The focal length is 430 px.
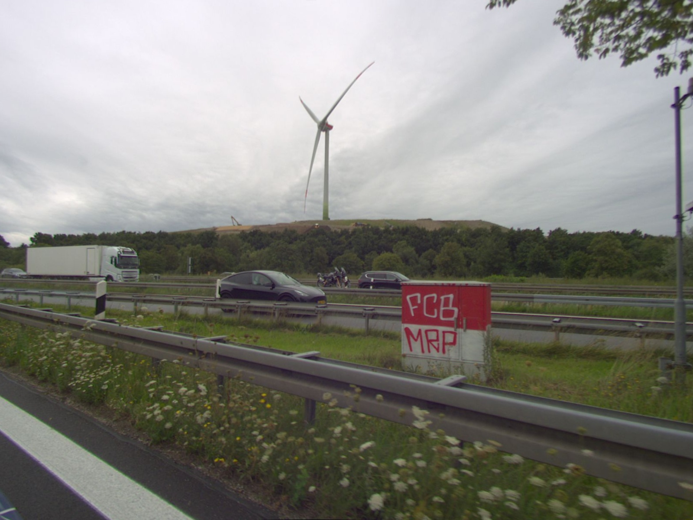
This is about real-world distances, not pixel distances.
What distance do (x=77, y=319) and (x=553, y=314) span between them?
46.6ft

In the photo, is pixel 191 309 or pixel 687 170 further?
pixel 191 309

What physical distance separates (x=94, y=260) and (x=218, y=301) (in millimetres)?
35305

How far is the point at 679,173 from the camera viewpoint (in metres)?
5.91

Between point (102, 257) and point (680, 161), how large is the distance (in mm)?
45029

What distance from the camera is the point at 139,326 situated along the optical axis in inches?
495

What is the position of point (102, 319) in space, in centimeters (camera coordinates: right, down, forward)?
(-839, 198, 1423)

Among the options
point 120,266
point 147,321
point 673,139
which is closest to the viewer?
point 673,139

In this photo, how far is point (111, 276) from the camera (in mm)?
41370

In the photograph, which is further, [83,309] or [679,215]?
[83,309]

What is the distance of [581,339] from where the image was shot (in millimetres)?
8262

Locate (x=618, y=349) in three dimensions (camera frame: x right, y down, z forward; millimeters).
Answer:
(4838, 1547, 8144)

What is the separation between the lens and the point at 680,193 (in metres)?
5.92

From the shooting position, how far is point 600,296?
29.9 metres

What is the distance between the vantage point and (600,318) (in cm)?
845

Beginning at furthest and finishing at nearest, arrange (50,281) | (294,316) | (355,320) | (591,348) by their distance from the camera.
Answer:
(50,281), (294,316), (355,320), (591,348)

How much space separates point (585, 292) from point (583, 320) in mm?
24546

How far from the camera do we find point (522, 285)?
32403 millimetres

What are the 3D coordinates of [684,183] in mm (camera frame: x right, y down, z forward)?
(4279, -943, 5843)

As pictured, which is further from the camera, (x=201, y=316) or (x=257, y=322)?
(x=201, y=316)

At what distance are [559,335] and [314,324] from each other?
600 centimetres

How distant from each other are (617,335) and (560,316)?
105cm

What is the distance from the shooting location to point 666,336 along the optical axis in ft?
26.4
